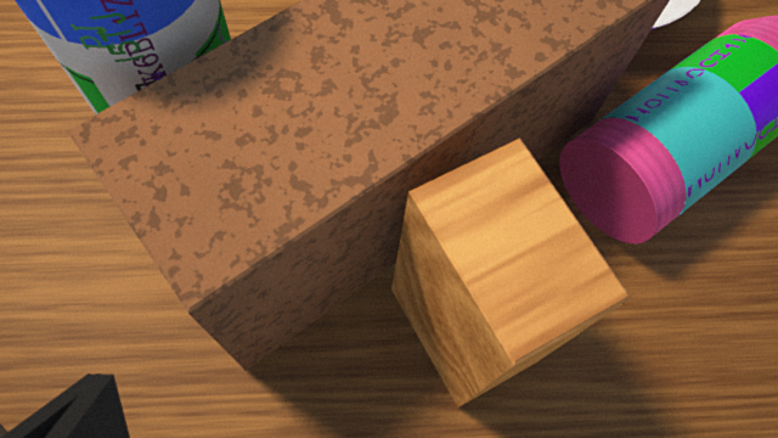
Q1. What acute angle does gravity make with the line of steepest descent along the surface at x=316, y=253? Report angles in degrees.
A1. 0°.

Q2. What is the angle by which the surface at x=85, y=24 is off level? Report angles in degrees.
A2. 90°.

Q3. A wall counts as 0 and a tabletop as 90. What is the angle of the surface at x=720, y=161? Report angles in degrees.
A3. 39°.

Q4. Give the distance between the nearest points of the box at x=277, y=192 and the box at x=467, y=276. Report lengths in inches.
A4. 0.3 inches.

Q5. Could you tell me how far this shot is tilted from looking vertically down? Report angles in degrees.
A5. 23°.

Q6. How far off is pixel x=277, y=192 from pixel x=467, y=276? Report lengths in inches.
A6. 2.1 inches.

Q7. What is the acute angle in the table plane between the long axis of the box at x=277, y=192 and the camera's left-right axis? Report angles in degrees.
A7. 38°.

